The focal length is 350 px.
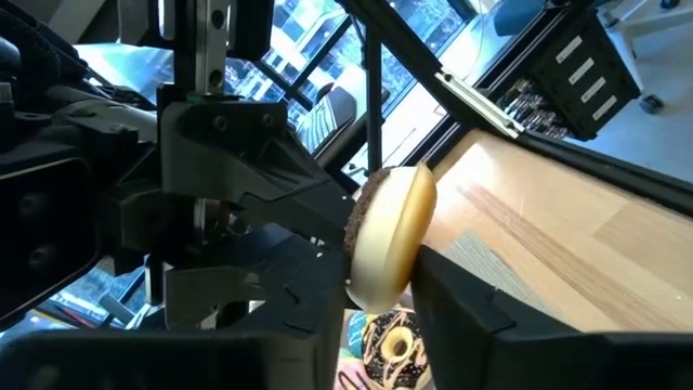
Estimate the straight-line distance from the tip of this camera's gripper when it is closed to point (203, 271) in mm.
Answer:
76

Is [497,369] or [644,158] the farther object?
[644,158]

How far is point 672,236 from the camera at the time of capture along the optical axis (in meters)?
0.264

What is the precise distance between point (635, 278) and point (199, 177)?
1.033ft

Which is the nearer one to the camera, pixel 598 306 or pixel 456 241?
pixel 598 306

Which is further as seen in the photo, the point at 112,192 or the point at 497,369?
the point at 112,192

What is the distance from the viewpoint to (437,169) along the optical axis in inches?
23.64

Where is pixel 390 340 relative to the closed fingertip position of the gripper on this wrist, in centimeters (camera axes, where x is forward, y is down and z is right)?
(25.3, 12.8, 3.2)

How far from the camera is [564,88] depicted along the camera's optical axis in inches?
21.77

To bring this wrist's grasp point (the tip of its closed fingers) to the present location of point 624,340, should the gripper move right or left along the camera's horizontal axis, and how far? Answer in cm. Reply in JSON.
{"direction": "right", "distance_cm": 1.8}

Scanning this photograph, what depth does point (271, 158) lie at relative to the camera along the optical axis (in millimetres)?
145

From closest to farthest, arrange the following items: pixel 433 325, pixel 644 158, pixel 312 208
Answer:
pixel 433 325
pixel 312 208
pixel 644 158

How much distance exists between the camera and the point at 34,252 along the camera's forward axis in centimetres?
12.3

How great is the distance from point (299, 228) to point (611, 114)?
2.157 ft

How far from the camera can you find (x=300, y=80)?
90.68 inches

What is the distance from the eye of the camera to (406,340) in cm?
35.4

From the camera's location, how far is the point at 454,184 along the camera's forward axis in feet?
1.758

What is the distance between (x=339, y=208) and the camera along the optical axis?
0.123 meters

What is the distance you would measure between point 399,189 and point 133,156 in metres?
0.113

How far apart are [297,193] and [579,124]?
24.28 inches

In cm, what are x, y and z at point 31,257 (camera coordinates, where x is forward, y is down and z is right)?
(12.3, 2.1, -11.2)

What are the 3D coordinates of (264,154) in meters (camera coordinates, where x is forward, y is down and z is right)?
(0.147, -0.019, -0.036)

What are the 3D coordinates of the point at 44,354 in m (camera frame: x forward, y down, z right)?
(0.035, 0.016, -0.031)

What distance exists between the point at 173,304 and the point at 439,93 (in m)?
0.516

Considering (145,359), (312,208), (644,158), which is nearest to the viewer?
(145,359)

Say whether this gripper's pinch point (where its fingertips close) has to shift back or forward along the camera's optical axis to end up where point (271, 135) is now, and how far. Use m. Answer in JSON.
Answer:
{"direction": "forward", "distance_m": 0.041}

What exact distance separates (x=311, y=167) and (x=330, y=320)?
0.079 meters
